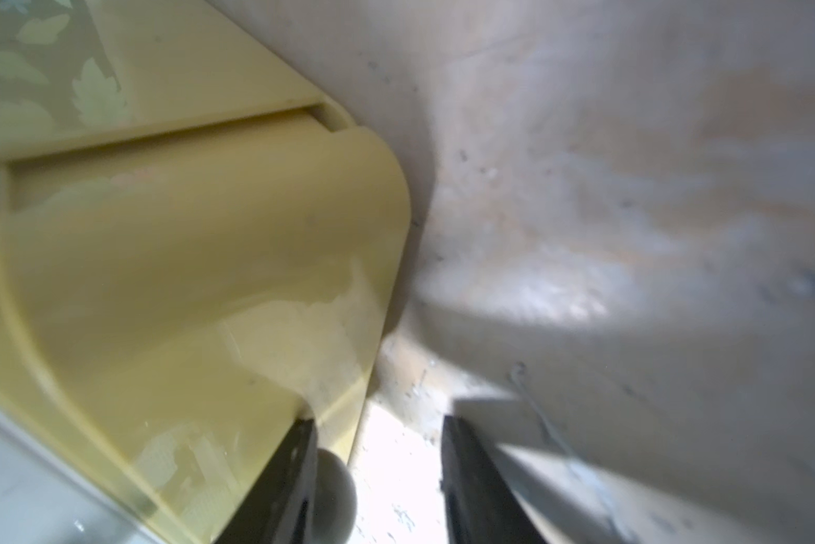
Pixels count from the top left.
Which way should I jog the tool to line it up with the drawer at (x=177, y=259), left or right?
Answer:
left
How would you describe where the grey knob at (x=334, y=498) is, relative to the fingers, on all three gripper axes (centimeters)?
Answer:
1.0 to the left; 1.6 down; 0.5 back
Find how much the drawer at (x=177, y=259) is above or below the end effector axis, per the wrist camera. Give it in centimeters.
Answer:
6.3 up
